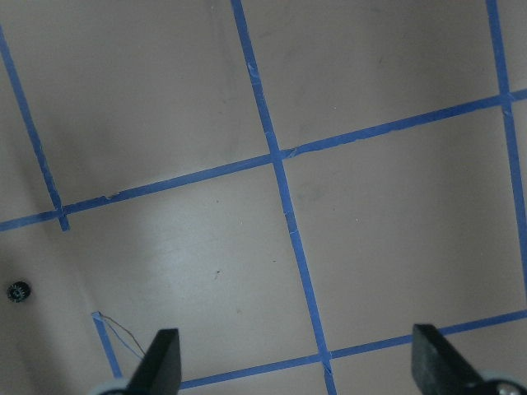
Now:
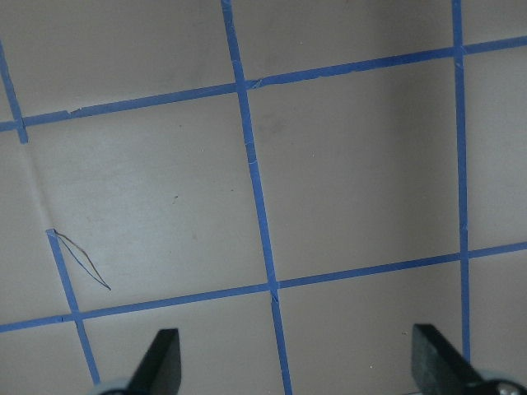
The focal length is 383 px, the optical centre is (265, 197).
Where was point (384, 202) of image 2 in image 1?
[438, 263]
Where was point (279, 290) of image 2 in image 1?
[332, 360]
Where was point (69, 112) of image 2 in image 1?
[107, 197]
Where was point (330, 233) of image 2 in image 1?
[382, 298]
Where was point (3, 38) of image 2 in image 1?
[40, 132]
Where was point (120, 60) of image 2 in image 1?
[153, 142]
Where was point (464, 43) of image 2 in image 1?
[511, 89]
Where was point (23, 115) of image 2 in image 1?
[63, 204]
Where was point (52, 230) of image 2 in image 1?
[97, 313]
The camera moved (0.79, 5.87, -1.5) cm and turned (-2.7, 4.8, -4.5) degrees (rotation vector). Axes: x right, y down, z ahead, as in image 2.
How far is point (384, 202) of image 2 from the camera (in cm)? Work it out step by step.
Match in image 1: (438, 263)
Lens distortion: small
Without the rotation = (438, 263) rotated by (2.7, -4.8, 4.5) degrees = (395, 254)
Disparity in y = 254 − 202 = 52 px
Pixels from centre = 254 − 197 = 57 px
Depth = (focal length × move down − pixels from centre × move ahead) / disparity = (383 × 5.87 − 57 × (-1.5)) / 52 = (2248.21 − (-85.5)) / 52 = 2333.71 / 52 = 44.9 cm
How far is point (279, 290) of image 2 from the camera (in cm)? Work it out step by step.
Match in image 1: (332, 360)
Lens distortion: small
Without the rotation = (332, 360) rotated by (2.7, -4.8, 4.5) degrees = (287, 341)
Disparity in y = 341 − 290 = 51 px
Pixels from centre = 341 − 197 = 144 px
Depth = (focal length × move down − pixels from centre × move ahead) / disparity = (383 × 5.87 − 144 × (-1.5)) / 51 = (2248.21 − (-216)) / 51 = 2464.21 / 51 = 48.3 cm
